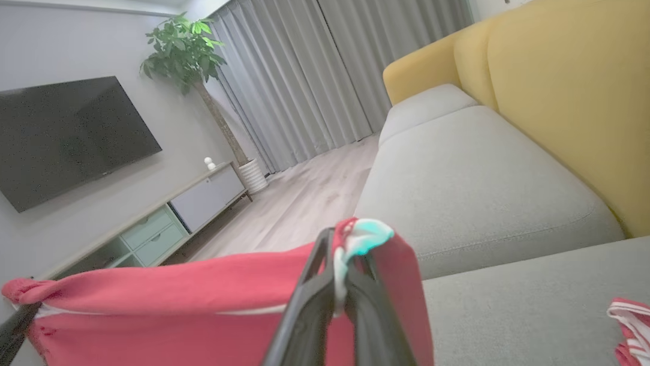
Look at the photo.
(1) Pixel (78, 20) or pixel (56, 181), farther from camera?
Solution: Between pixel (78, 20) and pixel (56, 181), the one lying at greater depth is pixel (78, 20).
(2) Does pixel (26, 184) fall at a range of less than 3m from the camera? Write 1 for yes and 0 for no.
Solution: 1
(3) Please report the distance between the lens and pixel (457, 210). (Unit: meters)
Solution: The distance from the camera to pixel (457, 210) comes out to 0.63m.
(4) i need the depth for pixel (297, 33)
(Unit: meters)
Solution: Pixel (297, 33) sits 3.55m from the camera.
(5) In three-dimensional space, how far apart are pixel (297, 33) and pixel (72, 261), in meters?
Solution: Going straight from pixel (297, 33) to pixel (72, 261) covers 3.05m.
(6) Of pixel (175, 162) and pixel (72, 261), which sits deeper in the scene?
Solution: Comparing pixel (175, 162) with pixel (72, 261), the object at greater depth is pixel (175, 162).
